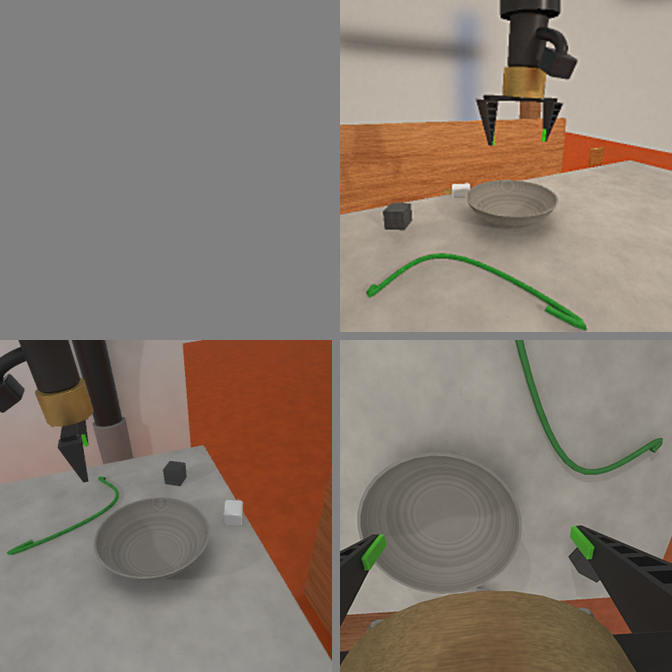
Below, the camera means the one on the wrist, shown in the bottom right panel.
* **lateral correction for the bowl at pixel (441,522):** left
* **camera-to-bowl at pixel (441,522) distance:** 27.2 cm
